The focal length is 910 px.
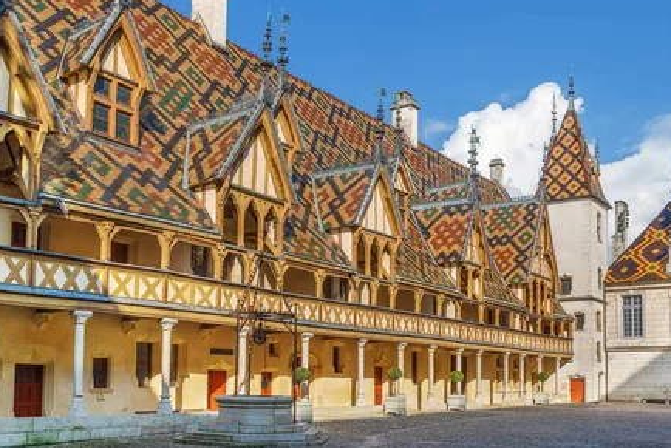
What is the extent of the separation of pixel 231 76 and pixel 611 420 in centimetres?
1680

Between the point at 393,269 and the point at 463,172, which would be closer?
the point at 393,269

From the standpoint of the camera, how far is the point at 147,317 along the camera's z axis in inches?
814

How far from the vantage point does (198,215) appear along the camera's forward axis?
23.0 metres

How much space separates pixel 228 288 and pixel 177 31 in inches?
427

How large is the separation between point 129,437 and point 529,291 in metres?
27.2

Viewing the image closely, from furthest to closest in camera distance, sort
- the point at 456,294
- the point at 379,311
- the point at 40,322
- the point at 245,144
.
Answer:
1. the point at 456,294
2. the point at 379,311
3. the point at 245,144
4. the point at 40,322

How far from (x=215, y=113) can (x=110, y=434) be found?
11372mm

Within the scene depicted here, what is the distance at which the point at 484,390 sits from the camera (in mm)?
41037

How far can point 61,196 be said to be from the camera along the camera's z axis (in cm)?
1875

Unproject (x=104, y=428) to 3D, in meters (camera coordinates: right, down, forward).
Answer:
(-4.74, 4.20, 18.89)

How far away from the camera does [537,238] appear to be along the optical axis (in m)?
43.2

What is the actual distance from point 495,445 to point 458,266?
17784 mm

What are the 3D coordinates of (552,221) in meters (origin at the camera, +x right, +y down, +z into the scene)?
(12.42, -0.13, 51.65)

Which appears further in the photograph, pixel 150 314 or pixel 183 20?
pixel 183 20

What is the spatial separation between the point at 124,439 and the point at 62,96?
840 centimetres

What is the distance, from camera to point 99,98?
22.4m

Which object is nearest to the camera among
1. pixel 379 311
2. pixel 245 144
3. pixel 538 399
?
pixel 245 144

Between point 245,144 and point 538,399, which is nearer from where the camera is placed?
point 245,144

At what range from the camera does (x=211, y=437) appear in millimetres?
17658

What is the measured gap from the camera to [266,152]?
25.5 meters

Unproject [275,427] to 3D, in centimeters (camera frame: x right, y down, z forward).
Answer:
(-115, 394, 1779)

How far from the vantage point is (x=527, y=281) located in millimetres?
41971
